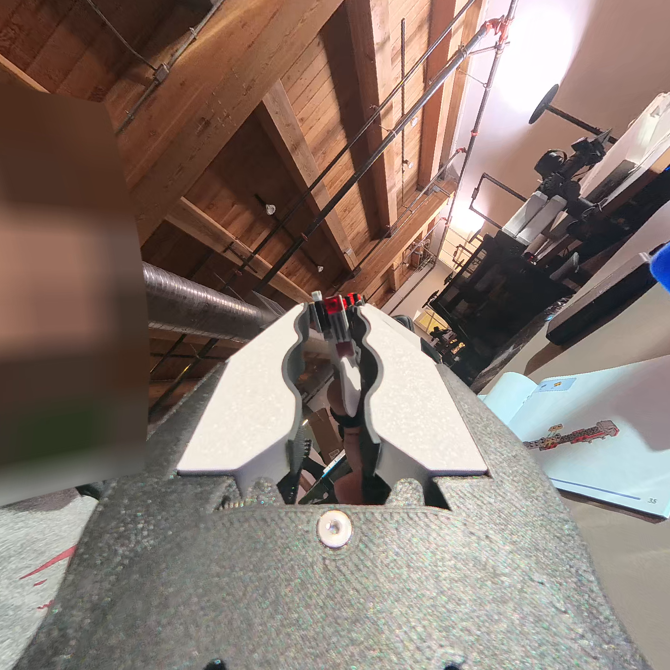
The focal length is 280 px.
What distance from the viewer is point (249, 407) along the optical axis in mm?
78

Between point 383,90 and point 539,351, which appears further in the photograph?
point 383,90

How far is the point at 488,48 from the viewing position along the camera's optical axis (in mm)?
3417

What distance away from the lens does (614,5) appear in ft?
8.402

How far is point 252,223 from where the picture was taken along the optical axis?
137.68 inches

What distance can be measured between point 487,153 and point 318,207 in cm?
330.7

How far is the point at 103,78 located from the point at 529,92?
4.632 meters

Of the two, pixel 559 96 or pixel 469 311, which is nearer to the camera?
pixel 469 311

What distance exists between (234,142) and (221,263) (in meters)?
1.370

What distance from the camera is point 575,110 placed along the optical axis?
3.421 meters

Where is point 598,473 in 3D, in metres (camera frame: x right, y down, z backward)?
(0.166, 0.087, -0.179)

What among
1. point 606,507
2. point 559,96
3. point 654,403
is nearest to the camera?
point 606,507

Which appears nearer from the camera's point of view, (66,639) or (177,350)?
(66,639)

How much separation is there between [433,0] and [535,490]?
4.944m

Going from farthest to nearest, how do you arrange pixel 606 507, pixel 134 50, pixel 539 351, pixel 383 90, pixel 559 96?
1. pixel 559 96
2. pixel 383 90
3. pixel 134 50
4. pixel 539 351
5. pixel 606 507

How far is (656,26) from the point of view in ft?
8.133

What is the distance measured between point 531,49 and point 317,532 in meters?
5.187

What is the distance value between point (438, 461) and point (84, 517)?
1.049 ft

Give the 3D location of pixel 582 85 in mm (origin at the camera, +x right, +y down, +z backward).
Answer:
(2791, -2813, -3183)

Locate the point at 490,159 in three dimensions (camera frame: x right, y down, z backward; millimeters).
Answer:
(2673, -3017, -4870)

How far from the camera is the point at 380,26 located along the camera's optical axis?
2.548m

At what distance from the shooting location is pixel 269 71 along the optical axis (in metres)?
1.776

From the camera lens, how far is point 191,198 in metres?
2.723
